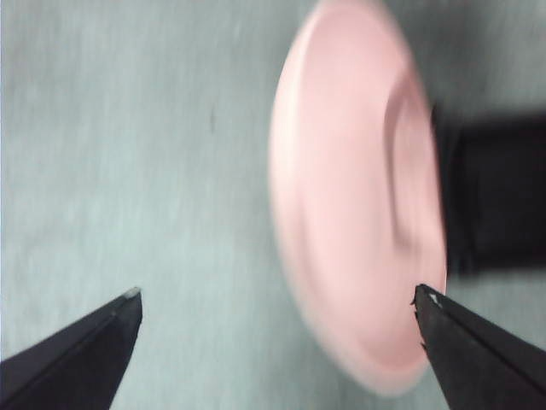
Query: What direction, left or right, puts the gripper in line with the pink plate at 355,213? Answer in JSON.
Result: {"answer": "right"}
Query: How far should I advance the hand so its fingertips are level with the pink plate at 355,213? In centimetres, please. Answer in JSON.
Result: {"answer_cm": 11.0}
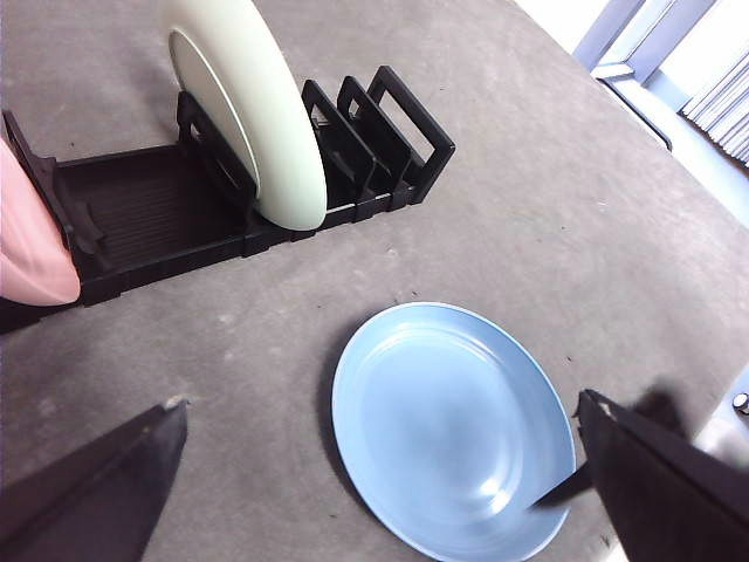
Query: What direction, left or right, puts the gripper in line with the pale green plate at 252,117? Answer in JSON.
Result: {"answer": "left"}
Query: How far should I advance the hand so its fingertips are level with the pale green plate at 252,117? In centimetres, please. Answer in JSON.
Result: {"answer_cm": 22.4}
